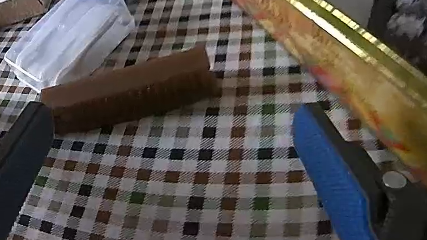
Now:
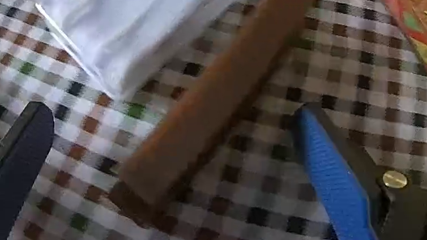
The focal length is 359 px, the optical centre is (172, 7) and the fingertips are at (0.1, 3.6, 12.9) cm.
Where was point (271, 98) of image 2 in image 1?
[155, 82]
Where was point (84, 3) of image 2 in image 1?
[33, 51]
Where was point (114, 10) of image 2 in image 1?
[50, 51]
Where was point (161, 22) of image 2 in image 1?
[75, 51]
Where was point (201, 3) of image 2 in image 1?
[100, 34]
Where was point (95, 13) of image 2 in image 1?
[39, 56]
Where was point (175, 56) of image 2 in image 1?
[91, 73]
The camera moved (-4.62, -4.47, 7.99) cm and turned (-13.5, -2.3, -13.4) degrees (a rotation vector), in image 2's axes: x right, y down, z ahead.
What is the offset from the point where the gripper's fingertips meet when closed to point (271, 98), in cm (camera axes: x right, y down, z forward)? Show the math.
Match in image 1: (155, 82)
Lens distortion: small
With the camera's turn undone = (155, 82) rotated by (13.5, 2.3, 13.4) degrees = (163, -7)
Parallax in x = 163 - 271 = -108 px
Pixels from centre = 163 - 172 = -9 px
Depth = (focal length * move right - pixels from centre * move ahead) / parallax = (359 * (-4.62) - (-9) * 7.99) / (-108) = (-1658.58 - (-71.91)) / (-108) = -1586.67 / (-108) = 14.7 cm
Right of the camera: about 4.3 cm
Down from the camera: about 3.9 cm
Offset = (right, down, depth) - fingertips = (4.3, 3.9, 14.7) - (0.1, 3.6, 12.9) = (4.2, 0.3, 1.8) cm
Would closing now pinch that exact spot? no
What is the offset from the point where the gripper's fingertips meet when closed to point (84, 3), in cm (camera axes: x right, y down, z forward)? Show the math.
Match in image 1: (33, 51)
Lens distortion: large, but it mostly cancels out here
With the camera's turn undone = (33, 51) rotated by (13.5, 2.3, 13.4) degrees = (52, -65)
Parallax in y = -65 - 3 = -68 px
Pixels from centre = -65 - 7 = -72 px
Depth = (focal length * move down - pixels from centre * move ahead) / parallax = (359 * (-4.47) - (-72) * 7.99) / (-68) = (-1604.73 - (-575.28)) / (-68) = -1029.45 / (-68) = 15.1 cm
Right of the camera = (x - centre x) * depth / focal length = (84 - 172) * 15.1 / 359 = -3.7 cm
Down from the camera = (y - centre y) * depth / focal length = (3 - 7) * 15.1 / 359 = -0.2 cm
Offset = (right, down, depth) - fingertips = (-3.7, -0.2, 15.1) - (0.1, 3.6, 12.9) = (-3.8, -3.8, 2.2) cm
Would closing now pinch that exact spot? no
